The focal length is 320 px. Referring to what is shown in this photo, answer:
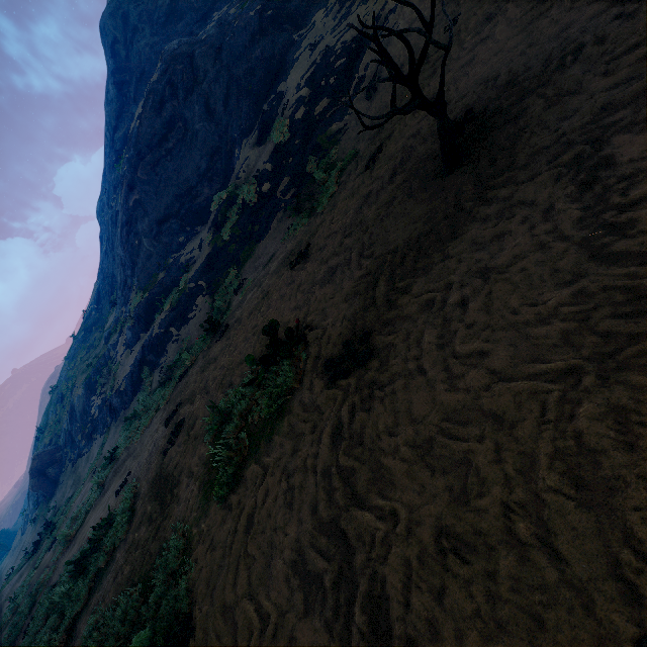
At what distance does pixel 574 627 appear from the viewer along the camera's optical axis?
4.20 feet

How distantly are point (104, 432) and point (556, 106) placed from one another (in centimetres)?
2649

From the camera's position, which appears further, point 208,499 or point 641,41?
point 208,499

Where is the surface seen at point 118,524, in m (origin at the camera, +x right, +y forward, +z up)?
(-4.58, 7.23, -4.49)

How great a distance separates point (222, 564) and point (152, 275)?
67.4 feet

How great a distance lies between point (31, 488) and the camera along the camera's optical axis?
26.2 meters

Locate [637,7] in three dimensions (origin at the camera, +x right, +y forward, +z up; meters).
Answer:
(2.96, 3.05, 2.98)

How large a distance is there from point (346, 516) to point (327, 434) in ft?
2.74

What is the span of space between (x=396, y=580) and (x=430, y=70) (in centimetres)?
903

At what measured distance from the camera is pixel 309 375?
4211 millimetres

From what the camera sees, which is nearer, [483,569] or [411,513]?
[483,569]

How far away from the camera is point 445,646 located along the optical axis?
1.56 m

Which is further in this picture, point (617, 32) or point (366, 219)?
point (366, 219)

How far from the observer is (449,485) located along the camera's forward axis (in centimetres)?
199

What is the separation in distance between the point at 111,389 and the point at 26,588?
1015 cm

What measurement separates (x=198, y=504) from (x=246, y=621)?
92.9 inches

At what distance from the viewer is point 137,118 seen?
21.6m

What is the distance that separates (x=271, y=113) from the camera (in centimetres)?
1533

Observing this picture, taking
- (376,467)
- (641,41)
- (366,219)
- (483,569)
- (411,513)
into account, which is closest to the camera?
(483,569)

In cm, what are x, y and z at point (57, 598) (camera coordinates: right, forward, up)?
(-567, 688, -586)

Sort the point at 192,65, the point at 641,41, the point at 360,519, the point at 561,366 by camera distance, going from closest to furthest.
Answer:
the point at 561,366 < the point at 360,519 < the point at 641,41 < the point at 192,65

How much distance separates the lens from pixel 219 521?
3.96m

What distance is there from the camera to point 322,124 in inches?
455
